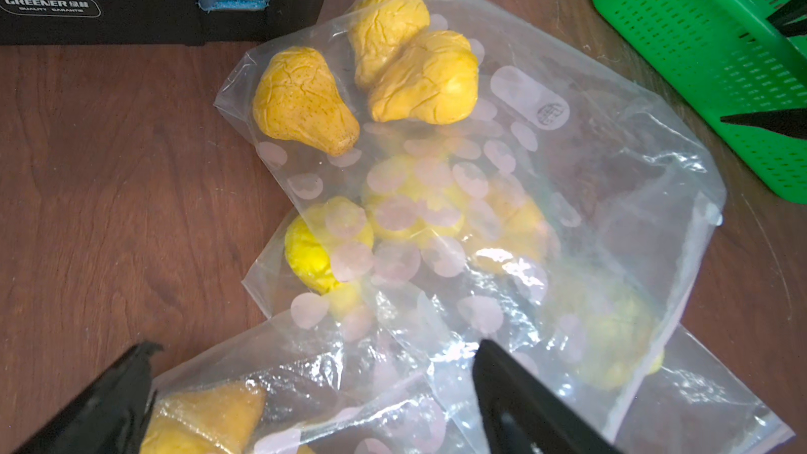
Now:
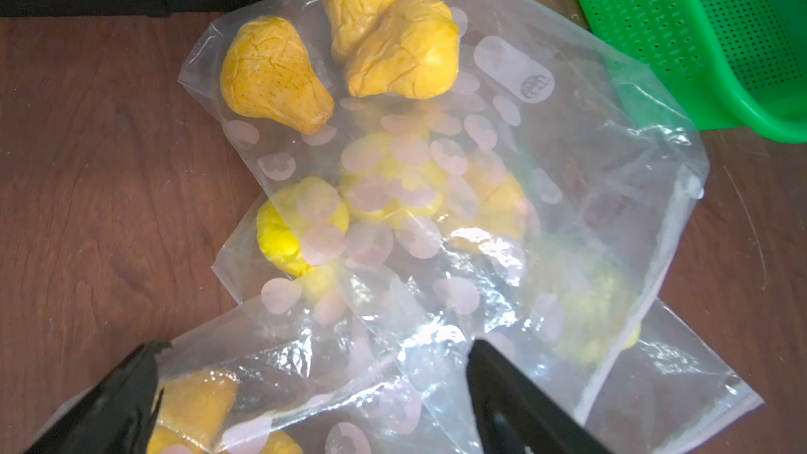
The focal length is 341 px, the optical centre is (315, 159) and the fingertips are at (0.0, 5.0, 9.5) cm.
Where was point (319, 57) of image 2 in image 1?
[343, 83]
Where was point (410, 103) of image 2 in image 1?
[431, 128]
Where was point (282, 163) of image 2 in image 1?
[310, 183]
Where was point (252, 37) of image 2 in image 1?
[285, 66]
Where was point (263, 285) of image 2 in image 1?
[293, 300]
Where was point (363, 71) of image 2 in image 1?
[386, 98]
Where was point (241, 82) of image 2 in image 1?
[274, 106]
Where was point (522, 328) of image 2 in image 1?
[546, 347]
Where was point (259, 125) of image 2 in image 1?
[287, 147]
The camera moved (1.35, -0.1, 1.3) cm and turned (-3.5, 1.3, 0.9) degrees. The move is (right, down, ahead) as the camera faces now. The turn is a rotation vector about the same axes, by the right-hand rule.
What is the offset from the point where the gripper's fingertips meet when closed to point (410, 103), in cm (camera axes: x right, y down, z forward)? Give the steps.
Same point in image 1: (431, 128)
Lens distortion: small
Corrected for the turn = (431, 128) rotated by (3.5, -1.3, -0.9) degrees = (423, 105)
Shift in x = 423 − 410 = 13 px
Pixels from centre = 423 − 315 = 108 px
Depth = (focal length × move right − pixels from centre × move ahead) ÷ shift = (341 × 1.35 − 108 × 1.3) ÷ 13 = (460.35 − 140.4) ÷ 13 = 319.95 ÷ 13 = 24.6 cm
Right of the camera ≈ 6.8 cm
Down from the camera ≈ -3.8 cm
Offset = (right, down, depth) − fingertips = (6.8, -3.8, 24.6) − (0.0, 5.0, 9.5) = (6.8, -8.8, 15.1) cm
Between the fingers? no
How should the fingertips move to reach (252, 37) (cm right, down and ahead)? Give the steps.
Same point in image 1: (285, 66)
Lens distortion: small
Corrected for the turn = (285, 66) rotated by (3.5, -1.3, -0.9) degrees = (275, 44)
Shift in x = 275 − 252 = 23 px
Pixels from centre = 275 − 315 = -40 px
Depth = (focal length × move right − pixels from centre × move ahead) ÷ shift = (341 × 1.35 − (-40) × 1.3) ÷ 23 = (460.35 − (-52)) ÷ 23 = 512.35 ÷ 23 = 22.3 cm
Right of the camera ≈ -4.2 cm
Down from the camera ≈ -7.5 cm
Offset = (right, down, depth) − fingertips = (-4.2, -7.5, 22.3) − (0.0, 5.0, 9.5) = (-4.2, -12.5, 12.8) cm
Between the fingers? no
